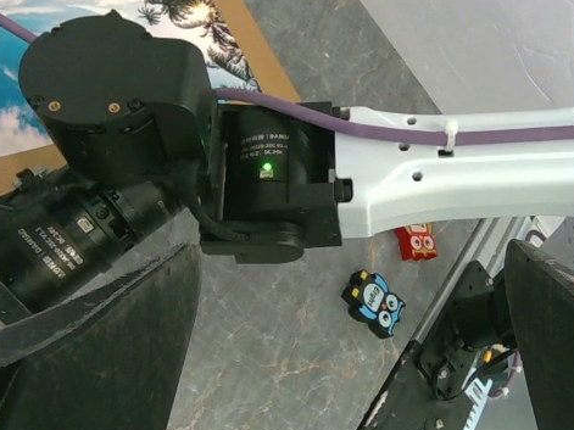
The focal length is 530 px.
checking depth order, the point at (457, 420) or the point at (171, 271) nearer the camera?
The point at (171, 271) is nearer the lens.

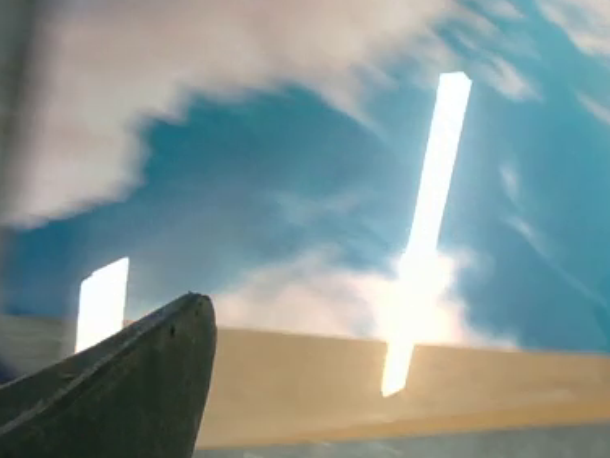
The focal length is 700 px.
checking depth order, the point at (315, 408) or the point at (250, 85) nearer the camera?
The point at (250, 85) is nearer the lens.

